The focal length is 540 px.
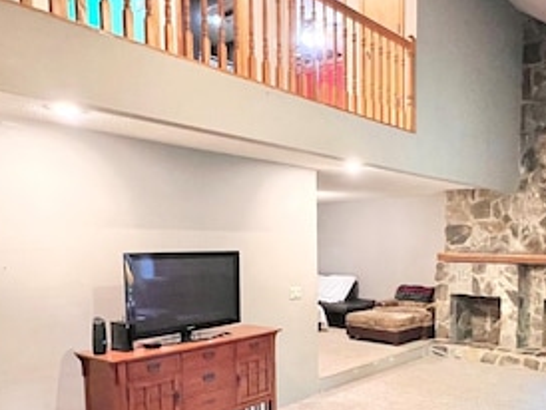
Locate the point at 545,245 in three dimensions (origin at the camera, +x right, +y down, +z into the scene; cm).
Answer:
(333, 48, 606)

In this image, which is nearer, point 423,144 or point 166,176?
point 166,176

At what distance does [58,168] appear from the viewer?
3.60 metres

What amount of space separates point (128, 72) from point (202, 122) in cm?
45

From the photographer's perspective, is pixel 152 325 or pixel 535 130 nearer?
pixel 152 325

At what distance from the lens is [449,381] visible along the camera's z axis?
5254 millimetres

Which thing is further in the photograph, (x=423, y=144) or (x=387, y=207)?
(x=387, y=207)

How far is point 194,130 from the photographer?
132 inches

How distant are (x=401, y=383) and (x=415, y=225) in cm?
307

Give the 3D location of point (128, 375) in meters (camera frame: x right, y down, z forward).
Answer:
(-0.82, 1.02, 3.24)

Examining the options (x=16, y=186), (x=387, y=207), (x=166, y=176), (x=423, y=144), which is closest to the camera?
(x=16, y=186)

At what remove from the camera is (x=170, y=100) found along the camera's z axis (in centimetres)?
319

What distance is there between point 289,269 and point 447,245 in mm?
3092

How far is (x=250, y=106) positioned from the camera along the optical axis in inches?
140

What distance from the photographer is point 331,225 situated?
9090mm

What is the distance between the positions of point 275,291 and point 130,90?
89.2 inches

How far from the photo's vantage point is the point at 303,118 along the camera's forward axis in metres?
3.87

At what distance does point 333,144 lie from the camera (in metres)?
4.07

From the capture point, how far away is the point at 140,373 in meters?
3.29

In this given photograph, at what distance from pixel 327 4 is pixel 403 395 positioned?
11.2 ft

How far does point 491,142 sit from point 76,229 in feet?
14.7

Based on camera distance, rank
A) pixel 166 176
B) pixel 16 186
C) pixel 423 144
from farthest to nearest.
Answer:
pixel 423 144 > pixel 166 176 > pixel 16 186

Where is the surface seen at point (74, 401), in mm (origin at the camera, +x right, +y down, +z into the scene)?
(-1207, 1252, 3511)
